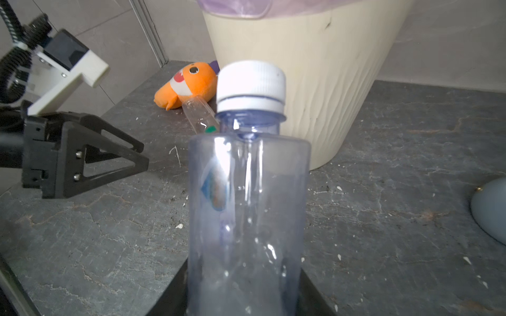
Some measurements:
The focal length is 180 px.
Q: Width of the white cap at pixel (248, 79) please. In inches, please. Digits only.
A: 0.7
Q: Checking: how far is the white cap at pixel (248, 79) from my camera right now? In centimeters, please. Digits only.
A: 6.8
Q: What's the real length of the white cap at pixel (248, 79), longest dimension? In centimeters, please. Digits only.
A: 2.8
